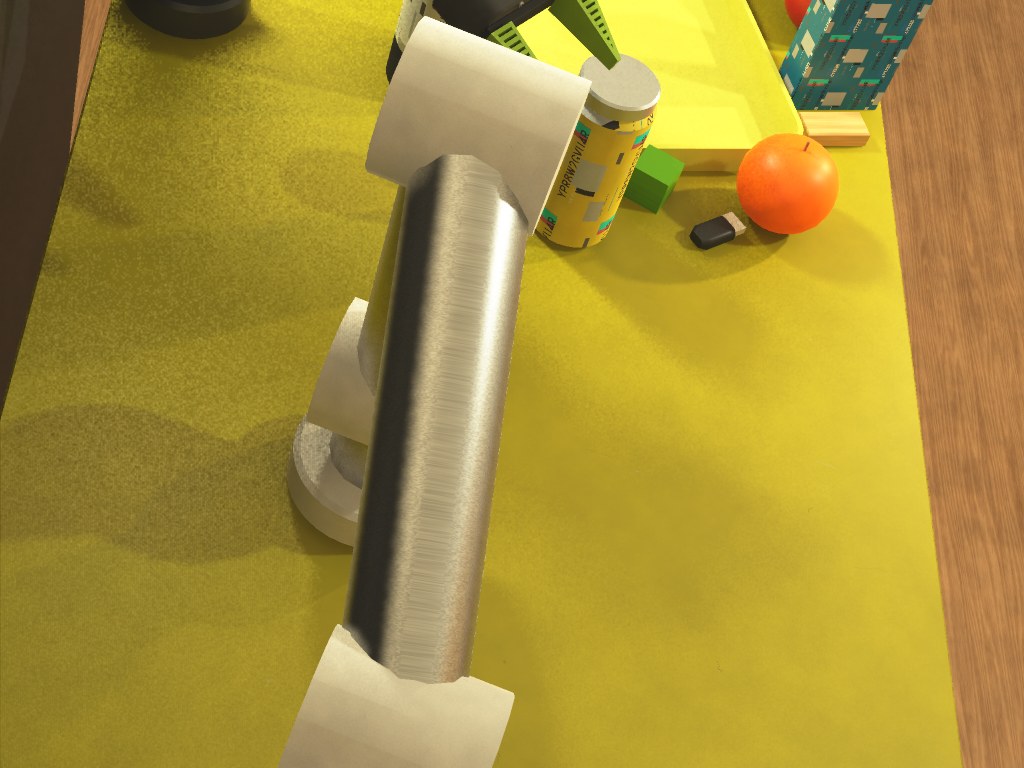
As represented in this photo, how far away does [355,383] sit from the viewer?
1204 mm

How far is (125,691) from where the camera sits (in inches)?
46.56

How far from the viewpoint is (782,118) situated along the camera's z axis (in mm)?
1665

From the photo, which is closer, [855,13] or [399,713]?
[399,713]

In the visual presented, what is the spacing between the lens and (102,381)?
1324 millimetres

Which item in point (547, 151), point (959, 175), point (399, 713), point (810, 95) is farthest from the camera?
point (959, 175)

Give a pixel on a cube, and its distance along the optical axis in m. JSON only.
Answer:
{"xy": [653, 179], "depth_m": 1.543}

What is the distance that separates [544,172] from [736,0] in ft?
2.669

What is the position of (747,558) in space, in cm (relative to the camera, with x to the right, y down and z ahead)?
(16.6, 12.3, 136.7)

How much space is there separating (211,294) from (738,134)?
502mm

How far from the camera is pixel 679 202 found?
5.187ft

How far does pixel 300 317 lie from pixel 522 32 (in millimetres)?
396

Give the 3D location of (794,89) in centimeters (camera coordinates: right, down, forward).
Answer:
(24.4, -25.4, 167.5)

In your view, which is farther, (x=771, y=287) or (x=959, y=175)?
(x=959, y=175)

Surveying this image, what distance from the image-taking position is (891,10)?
1621 mm

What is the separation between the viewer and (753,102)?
1.680 metres

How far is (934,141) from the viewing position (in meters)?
2.873

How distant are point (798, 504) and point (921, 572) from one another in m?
0.100

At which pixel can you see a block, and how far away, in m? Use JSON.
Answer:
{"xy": [835, 128], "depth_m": 1.665}
